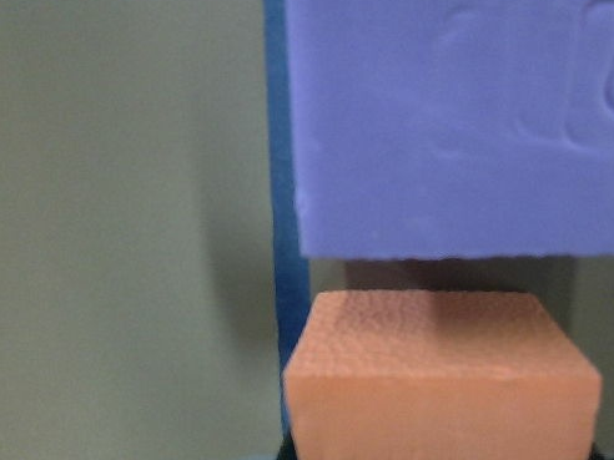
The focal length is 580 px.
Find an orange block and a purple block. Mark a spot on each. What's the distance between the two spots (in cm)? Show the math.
Orange block: pixel (443, 408), depth: about 10.6 cm
Purple block: pixel (476, 119), depth: about 9.3 cm
Gap across the image: about 4.9 cm
Depth gap = 10.6 - 9.3 = 1.3 cm
Straight-line distance = sqrt(gap across the image^2 + depth gap^2) = sqrt(4.9^2 + 1.3^2) = 5.1 cm
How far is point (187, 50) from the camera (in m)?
0.150
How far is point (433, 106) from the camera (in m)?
0.093
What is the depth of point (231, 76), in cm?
15.1
